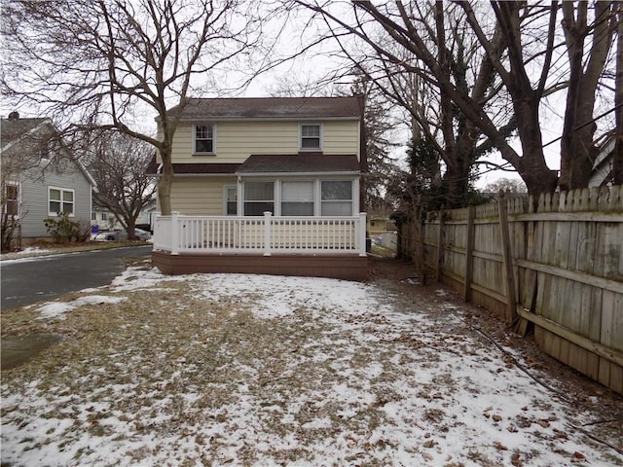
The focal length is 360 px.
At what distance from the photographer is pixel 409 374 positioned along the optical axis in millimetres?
3648

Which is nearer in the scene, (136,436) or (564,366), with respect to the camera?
(136,436)

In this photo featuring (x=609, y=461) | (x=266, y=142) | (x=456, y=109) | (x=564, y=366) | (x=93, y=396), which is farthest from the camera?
(x=266, y=142)

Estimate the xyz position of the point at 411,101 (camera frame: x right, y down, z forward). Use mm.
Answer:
(4650, -6147, 16750)

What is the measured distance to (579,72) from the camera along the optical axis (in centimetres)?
480

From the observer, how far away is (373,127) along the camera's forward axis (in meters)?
23.7

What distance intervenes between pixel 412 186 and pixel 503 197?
542 centimetres

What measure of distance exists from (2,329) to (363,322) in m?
4.77

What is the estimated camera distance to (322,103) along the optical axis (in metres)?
13.8

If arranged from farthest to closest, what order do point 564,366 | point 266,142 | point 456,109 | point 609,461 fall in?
point 266,142
point 456,109
point 564,366
point 609,461

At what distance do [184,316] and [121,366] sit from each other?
1.54 meters

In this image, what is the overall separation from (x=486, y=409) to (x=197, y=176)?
11.2 m

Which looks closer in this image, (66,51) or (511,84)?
(511,84)

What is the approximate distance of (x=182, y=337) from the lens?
4453mm

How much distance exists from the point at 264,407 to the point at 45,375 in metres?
2.20

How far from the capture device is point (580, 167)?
5.10 m

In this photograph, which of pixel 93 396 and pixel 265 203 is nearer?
pixel 93 396

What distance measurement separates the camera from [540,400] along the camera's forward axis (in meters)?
3.17

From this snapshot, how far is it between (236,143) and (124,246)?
33.1 feet

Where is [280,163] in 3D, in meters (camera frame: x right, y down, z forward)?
(-0.98, -2.21, 11.43)

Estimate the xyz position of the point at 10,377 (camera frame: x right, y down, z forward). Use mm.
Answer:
(-2867, 1366, 3420)

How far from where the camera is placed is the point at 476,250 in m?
6.53

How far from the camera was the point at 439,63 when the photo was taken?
6562 mm
